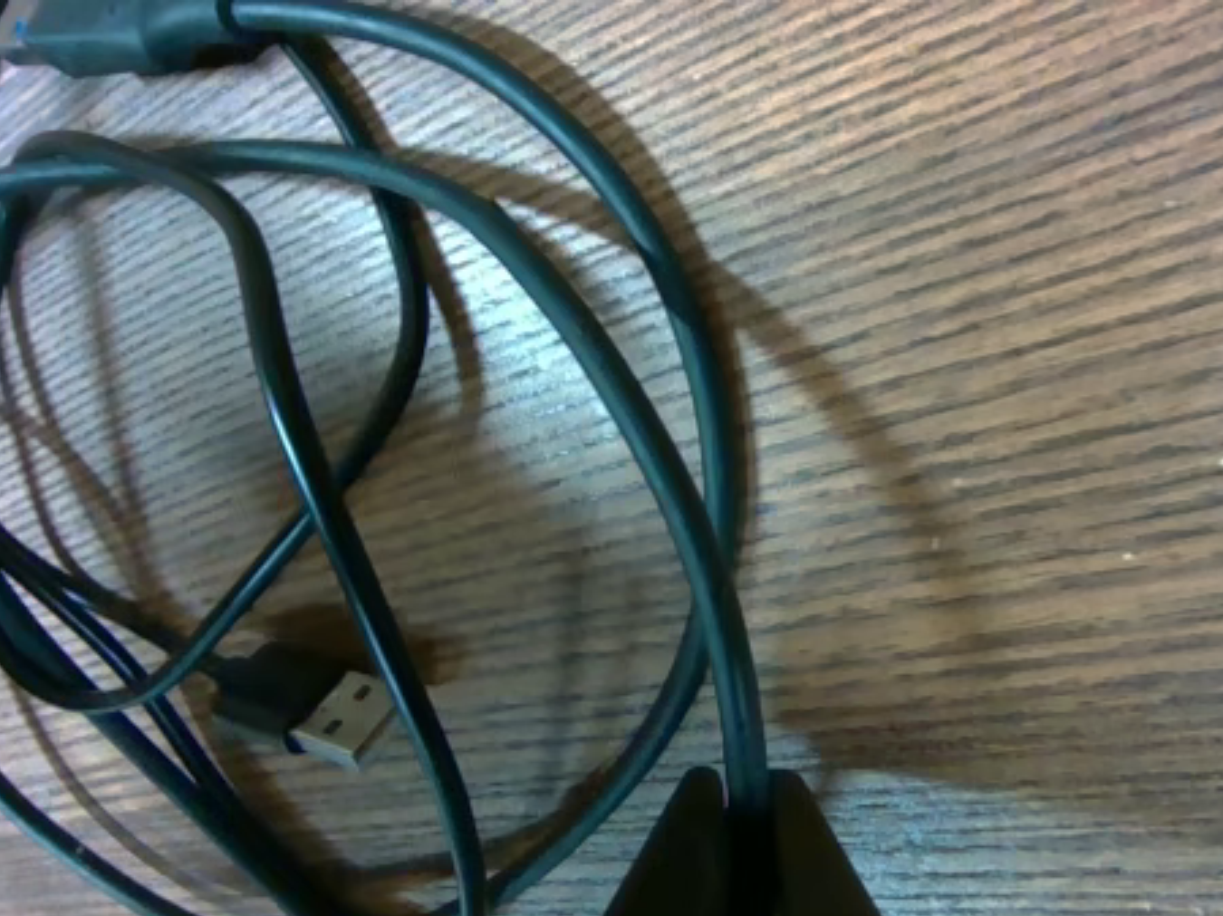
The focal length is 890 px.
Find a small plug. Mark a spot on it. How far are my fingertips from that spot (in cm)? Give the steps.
Where the fingertips would meet: at (745, 809), depth ≈ 9.5 cm
Small plug: at (300, 702), depth ≈ 12.7 cm
Forward = object depth − fingertip depth = 12.7 − 9.5 = 3.2 cm
Right of the fingertips ≈ -6.5 cm
Down from the fingertips ≈ -0.3 cm
Straight-line distance = √(forward² + right² + down²) = √(3.2² + (-6.5)² + (-0.3)²) = 7.3 cm
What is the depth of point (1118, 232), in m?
0.084
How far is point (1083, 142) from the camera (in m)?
0.084
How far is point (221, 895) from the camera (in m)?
0.156
